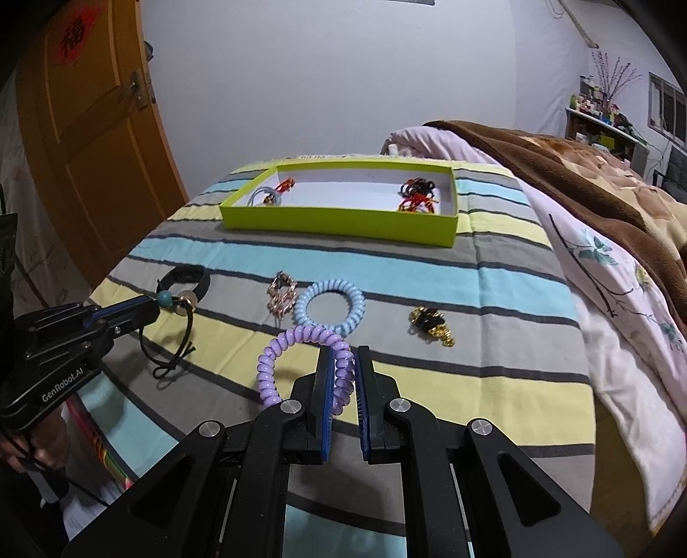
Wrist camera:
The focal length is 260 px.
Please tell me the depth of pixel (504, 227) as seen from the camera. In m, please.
Roughly 0.243 m

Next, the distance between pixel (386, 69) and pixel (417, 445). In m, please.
Roughly 1.484 m

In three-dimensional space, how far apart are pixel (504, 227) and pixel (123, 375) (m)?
Roughly 0.405 m

